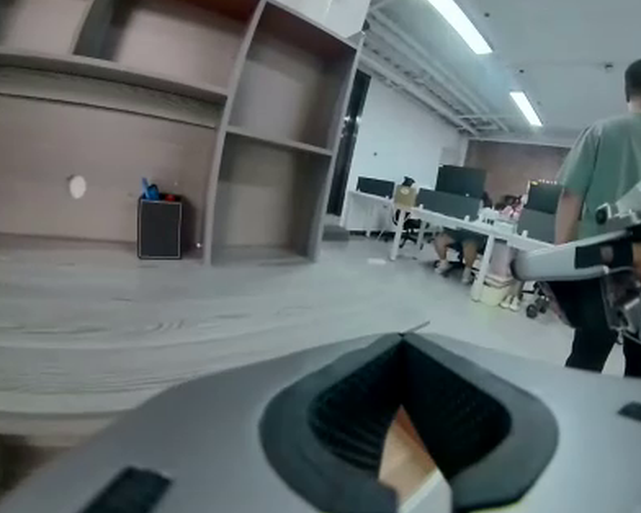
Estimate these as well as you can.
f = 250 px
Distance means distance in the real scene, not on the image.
From the spot at pixel <470, 5> to the spot at pixel <273, 43> it is 2281mm.
From the spot at pixel <313, 195> to the spot at pixel <383, 89> it is 3622mm.
The camera sees the spot at pixel <470, 5> at a depth of 1226mm.
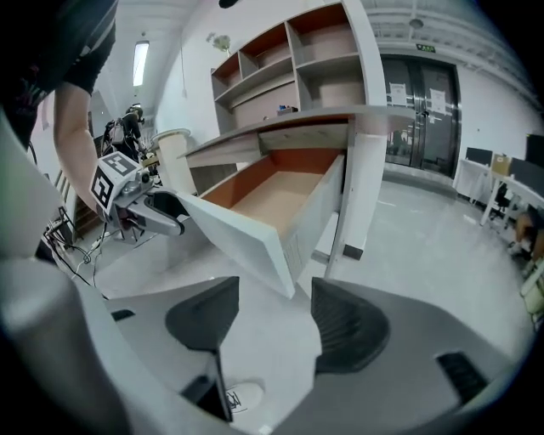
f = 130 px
From the spot at pixel <182, 141> to the spot at pixel <210, 103> it is 513mm.
From the spot at pixel <371, 144> to the spot at pixel <209, 149> it is 672mm.
The camera sees the spot at pixel <208, 190> at a depth of 221mm.
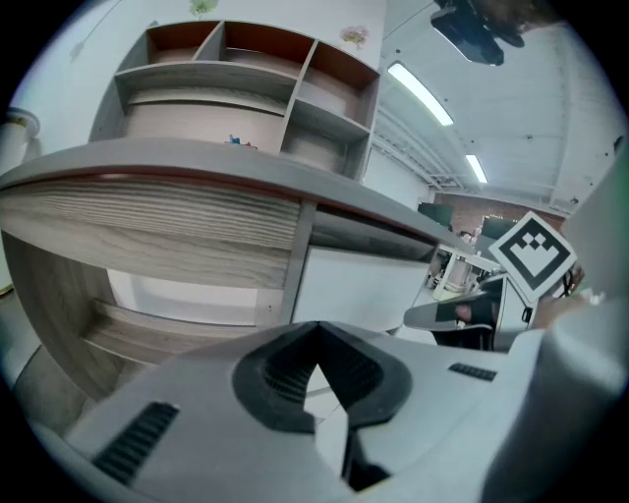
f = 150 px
From the spot at pixel <360, 144> to the spot at pixel <313, 160> it is 161mm.
From the spot at pixel <255, 116> to the spot at pixel <387, 137> it is 3494mm.
The camera sees the spot at pixel <313, 160> at a depth of 445mm.
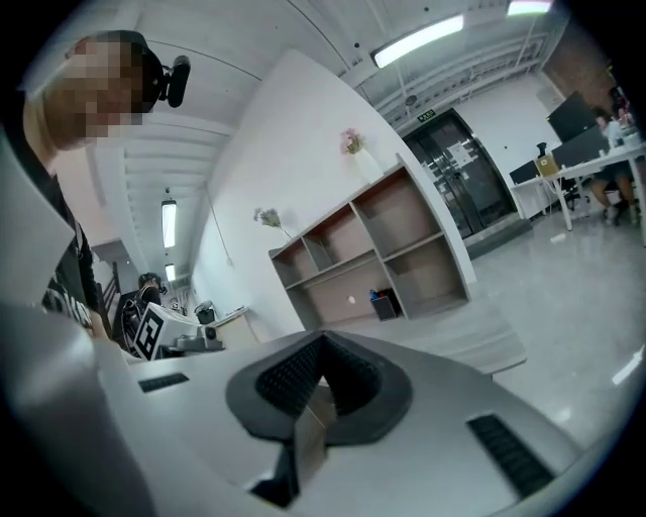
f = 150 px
From the spot at pixel <394, 196> to the spot at pixel <256, 362> it is 688mm.
From the spot at pixel <297, 265> to the spot at pixel <193, 160> it is 1855mm.
The camera sees the spot at pixel <420, 181> at a depth of 531mm.
